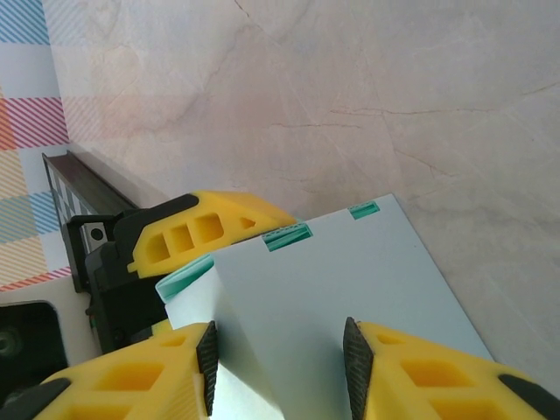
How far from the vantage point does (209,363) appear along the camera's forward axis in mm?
84

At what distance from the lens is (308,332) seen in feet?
0.318

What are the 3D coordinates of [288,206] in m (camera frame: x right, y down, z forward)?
(0.008, -0.003, 0.213)

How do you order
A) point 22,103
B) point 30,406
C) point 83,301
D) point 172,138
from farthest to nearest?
point 22,103 → point 172,138 → point 83,301 → point 30,406

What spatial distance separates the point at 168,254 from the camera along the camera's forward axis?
0.141m

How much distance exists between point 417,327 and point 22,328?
139 mm

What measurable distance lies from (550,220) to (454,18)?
0.078 meters

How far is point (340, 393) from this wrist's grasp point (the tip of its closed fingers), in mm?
22

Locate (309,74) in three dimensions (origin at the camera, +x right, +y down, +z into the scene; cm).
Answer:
(1.7, -7.0, 17.7)

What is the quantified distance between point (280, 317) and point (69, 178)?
52.8cm

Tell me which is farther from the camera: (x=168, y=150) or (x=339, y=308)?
(x=168, y=150)

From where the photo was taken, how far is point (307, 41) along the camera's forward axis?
0.566 ft

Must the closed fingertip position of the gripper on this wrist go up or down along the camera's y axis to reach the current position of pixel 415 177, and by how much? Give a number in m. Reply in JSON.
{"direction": "up", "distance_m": 0.050}

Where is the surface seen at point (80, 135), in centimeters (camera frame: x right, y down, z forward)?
(-31.3, -12.2, 54.5)

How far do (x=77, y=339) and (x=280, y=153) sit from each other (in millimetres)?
141

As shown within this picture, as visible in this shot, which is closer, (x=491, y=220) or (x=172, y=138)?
(x=491, y=220)

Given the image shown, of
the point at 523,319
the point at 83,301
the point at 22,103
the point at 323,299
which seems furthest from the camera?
the point at 22,103

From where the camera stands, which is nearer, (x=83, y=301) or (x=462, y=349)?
(x=462, y=349)

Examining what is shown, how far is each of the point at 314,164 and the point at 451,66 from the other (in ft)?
0.267

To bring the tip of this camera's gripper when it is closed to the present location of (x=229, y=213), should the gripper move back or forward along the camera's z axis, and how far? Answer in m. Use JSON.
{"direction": "forward", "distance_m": 0.038}

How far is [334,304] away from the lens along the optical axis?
0.107 metres

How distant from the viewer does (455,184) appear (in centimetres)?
13.5

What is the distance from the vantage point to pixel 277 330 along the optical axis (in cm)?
9.3

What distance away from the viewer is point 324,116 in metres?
0.176

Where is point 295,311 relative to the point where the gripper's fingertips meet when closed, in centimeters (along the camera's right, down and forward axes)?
(0.4, -0.6, 0.5)

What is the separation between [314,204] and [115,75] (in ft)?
0.993

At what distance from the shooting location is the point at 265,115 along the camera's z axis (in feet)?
0.686
